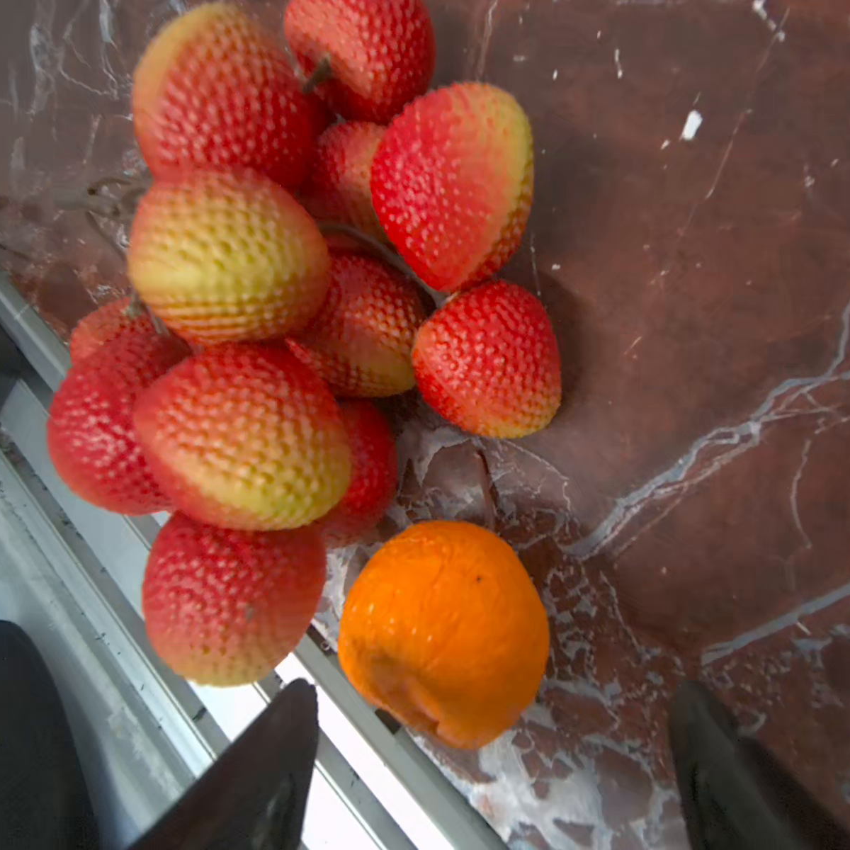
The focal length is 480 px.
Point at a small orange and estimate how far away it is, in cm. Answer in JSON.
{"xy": [443, 647], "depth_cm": 10.0}
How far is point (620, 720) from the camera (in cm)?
12.6
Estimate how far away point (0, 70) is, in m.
0.235
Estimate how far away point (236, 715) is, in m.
0.161
